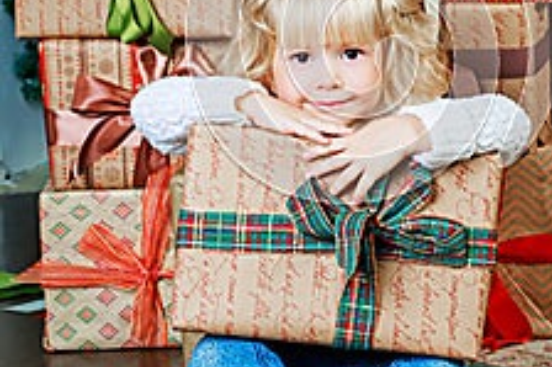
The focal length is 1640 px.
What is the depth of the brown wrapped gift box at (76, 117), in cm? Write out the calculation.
Endpoints: (101, 40), (101, 188)
Actual span ≈ 21.5 cm
Apparent span = 188 - 40 = 148 px
Depth = focal length × actual span / apparent span = 1640 × 21.5 / 148 = 238.2 cm
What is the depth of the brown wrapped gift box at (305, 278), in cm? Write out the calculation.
Endpoints: (178, 227), (494, 260)
Actual span ≈ 36.2 cm
Apparent span = √((494 - 178)² + (260 - 227)²) = 318 px
Depth = focal length × actual span / apparent span = 1640 × 36.2 / 318 = 186.7 cm
